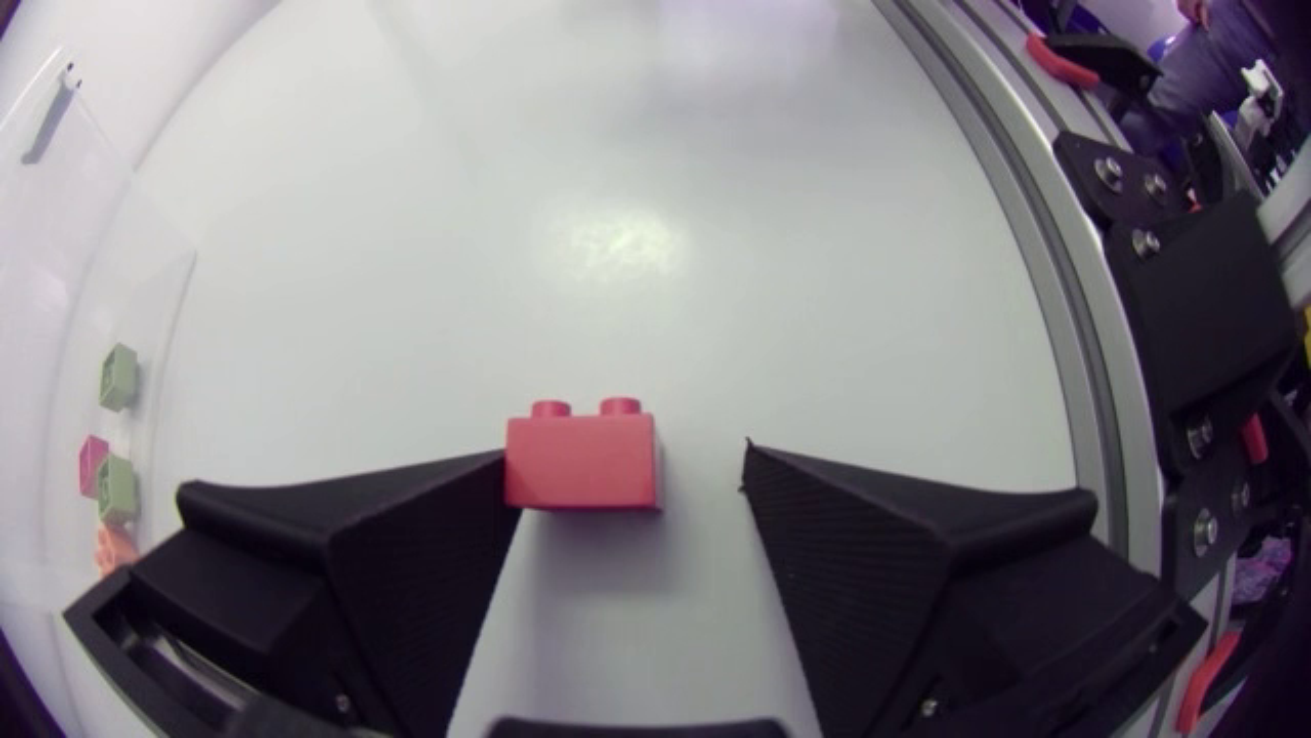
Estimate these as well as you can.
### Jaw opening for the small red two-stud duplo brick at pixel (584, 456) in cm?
2.0 cm

